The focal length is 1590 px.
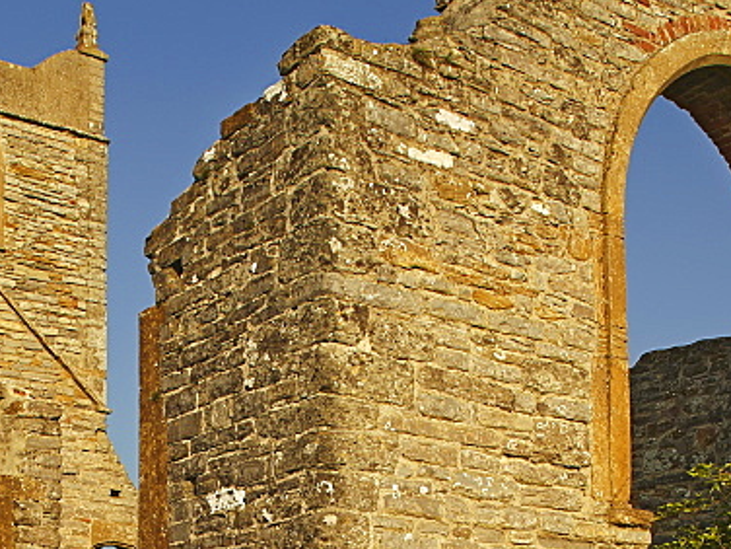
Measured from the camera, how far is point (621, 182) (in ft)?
36.1

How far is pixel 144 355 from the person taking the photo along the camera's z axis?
34.2ft

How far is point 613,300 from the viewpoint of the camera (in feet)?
34.9

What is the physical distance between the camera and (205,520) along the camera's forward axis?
9.67 meters

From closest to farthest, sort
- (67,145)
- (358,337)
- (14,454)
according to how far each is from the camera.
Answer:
(358,337), (14,454), (67,145)

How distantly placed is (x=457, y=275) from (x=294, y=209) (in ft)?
3.70

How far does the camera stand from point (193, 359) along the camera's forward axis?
1002 cm

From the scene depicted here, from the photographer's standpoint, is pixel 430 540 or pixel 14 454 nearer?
pixel 430 540

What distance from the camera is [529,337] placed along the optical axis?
10138 millimetres

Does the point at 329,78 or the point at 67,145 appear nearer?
the point at 329,78

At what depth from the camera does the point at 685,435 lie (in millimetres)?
14578

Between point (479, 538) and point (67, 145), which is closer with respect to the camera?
point (479, 538)

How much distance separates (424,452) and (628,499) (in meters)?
1.83

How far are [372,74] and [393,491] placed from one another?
2.51 m

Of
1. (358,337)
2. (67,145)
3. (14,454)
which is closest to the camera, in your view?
(358,337)

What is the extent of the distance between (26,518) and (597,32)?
6022 mm

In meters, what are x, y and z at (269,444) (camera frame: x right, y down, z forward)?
(-0.57, 1.00, 9.28)

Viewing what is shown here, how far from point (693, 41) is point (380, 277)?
382 cm

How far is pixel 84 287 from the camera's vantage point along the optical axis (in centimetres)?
2600

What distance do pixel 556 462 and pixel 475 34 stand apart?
2.78 meters

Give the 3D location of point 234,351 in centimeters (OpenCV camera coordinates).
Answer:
(-80, 47, 967)

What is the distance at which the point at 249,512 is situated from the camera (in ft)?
30.6

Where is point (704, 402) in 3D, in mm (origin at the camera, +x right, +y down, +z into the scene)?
(3023, 1145, 14504)
